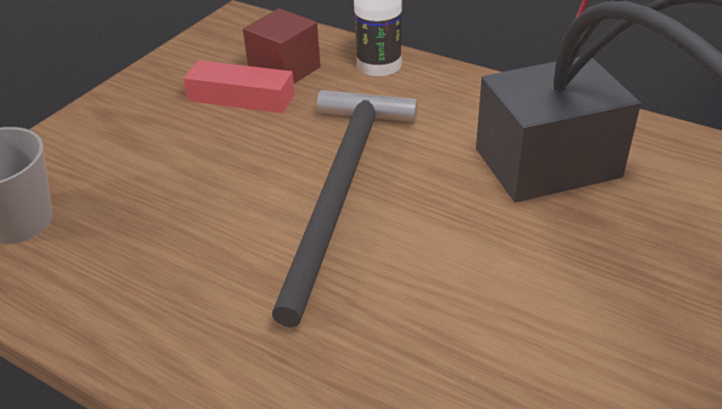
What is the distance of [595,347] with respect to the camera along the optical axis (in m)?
0.61

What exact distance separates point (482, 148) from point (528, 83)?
0.09 m

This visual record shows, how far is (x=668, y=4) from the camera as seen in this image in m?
0.60

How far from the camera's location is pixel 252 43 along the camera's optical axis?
3.003 ft

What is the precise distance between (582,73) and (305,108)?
313mm

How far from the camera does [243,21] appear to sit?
1058mm

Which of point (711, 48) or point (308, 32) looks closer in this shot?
point (711, 48)

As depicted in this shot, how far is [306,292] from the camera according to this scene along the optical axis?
0.64 m

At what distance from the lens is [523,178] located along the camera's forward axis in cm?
73.1

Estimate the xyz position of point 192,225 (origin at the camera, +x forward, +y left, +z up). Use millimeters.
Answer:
(741, 162, -20)

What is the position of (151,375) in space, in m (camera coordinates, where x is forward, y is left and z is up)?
(0.608, 0.165, -0.135)

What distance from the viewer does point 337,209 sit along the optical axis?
0.72 meters

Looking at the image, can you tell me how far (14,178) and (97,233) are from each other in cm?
9.4

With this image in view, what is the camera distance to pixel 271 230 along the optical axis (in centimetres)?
73.2

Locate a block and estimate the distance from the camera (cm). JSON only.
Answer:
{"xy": [239, 86], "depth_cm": 87.4}

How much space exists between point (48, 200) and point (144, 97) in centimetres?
22.1

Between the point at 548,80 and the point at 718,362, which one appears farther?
the point at 548,80

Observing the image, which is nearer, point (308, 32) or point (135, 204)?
point (135, 204)
